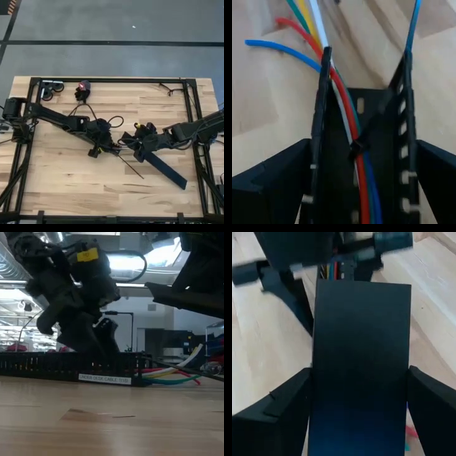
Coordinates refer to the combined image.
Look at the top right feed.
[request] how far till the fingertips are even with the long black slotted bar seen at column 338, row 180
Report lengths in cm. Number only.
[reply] 0.9
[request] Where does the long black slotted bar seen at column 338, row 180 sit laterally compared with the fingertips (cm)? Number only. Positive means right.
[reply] -1.4
